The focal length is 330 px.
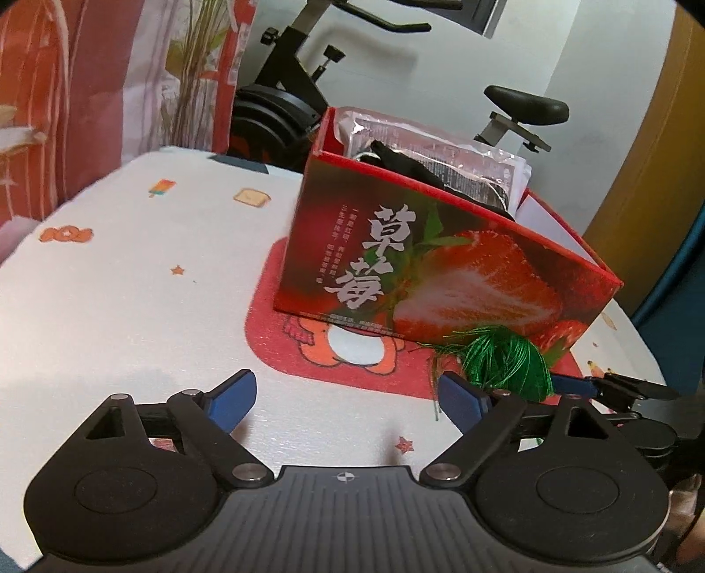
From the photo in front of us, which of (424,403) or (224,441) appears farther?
(424,403)

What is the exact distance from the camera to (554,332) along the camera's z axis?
275 mm

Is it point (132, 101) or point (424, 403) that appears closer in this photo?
point (424, 403)

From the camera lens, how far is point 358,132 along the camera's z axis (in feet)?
1.085

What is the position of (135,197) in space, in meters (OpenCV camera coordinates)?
(-0.244, -0.115, 0.310)

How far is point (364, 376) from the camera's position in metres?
0.236

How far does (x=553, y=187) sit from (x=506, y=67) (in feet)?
1.580

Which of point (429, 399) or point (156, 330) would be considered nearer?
point (156, 330)

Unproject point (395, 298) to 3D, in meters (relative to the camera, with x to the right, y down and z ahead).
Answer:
(0.036, 0.001, 0.247)

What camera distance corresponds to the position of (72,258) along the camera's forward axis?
21.4cm

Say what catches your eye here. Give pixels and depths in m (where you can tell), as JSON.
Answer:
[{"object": "pink curtain", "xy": [66, 88]}, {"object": "box", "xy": [441, 260], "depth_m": 0.224}, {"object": "white tablecloth", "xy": [132, 273], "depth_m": 0.230}, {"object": "sachet", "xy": [507, 362], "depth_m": 0.250}, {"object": "exercise bike", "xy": [288, 68], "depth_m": 0.683}]

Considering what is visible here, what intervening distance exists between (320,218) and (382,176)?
4.8 centimetres

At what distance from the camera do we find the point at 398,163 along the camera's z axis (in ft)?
0.928

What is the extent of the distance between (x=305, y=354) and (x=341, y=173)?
5.03 inches

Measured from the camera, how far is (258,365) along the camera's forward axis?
8.41 inches

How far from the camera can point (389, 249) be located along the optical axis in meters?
0.219

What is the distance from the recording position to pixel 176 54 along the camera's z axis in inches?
13.67

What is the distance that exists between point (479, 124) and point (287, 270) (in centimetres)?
108.8
